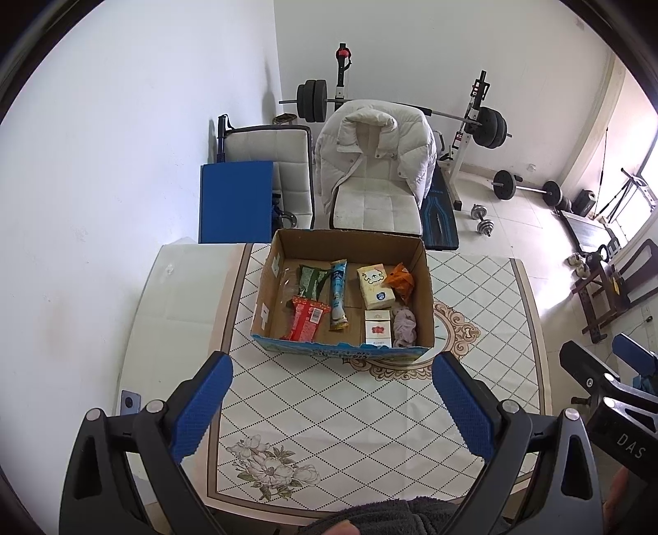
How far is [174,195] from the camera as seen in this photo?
722 millimetres

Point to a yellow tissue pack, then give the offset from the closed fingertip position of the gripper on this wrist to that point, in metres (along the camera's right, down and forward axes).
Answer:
(373,286), offset (0.093, -0.019, 0.424)

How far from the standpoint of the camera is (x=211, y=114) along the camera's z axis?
2.713 feet

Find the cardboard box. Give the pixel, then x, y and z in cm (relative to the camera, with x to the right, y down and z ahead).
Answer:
(288,264), at (-11.3, -4.1, 64.2)

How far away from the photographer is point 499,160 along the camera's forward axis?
1.931 meters

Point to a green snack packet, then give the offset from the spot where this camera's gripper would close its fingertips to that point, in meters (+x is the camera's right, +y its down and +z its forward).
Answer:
(311, 280), offset (-0.045, -0.033, 0.432)

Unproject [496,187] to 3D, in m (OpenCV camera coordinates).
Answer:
(1.607, -0.898, 1.949)

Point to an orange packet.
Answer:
(400,280)

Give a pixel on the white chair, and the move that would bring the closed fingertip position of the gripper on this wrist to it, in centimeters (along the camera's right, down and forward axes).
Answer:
(372,206), offset (20.2, -40.0, 107.0)

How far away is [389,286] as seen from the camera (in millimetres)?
555

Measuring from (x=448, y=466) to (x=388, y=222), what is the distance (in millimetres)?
1015

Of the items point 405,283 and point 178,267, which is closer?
point 405,283

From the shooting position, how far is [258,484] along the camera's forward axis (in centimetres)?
37.5

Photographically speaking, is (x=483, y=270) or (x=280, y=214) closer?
(x=483, y=270)

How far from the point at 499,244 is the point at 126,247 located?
2.222 metres

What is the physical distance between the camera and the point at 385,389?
492mm

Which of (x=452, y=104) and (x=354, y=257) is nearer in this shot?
(x=354, y=257)

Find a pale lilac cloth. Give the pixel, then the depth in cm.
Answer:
[404,327], 50.6 cm

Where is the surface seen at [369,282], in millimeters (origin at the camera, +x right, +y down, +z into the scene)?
(85, 7, 559)

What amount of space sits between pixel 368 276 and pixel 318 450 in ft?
1.305

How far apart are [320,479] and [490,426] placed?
0.490 metres

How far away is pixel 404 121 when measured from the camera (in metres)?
1.012

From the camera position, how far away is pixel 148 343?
52.4cm
